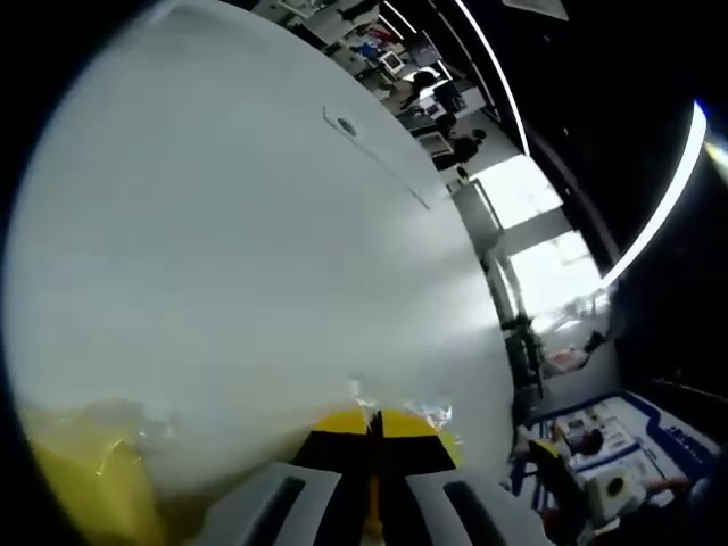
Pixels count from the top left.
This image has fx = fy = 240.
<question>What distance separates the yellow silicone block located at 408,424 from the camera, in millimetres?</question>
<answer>86 millimetres from the camera.</answer>
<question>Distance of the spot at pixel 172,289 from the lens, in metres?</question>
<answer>About 0.074 metres.</answer>
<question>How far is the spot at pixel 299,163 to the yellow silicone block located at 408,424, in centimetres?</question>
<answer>Approximately 20.2 centimetres.</answer>
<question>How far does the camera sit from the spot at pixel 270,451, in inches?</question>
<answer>Maybe 3.3 inches.</answer>
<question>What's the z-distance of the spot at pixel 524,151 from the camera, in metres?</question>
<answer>Maybe 3.886 metres.</answer>
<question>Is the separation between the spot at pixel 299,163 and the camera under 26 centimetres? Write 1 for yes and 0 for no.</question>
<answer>1</answer>
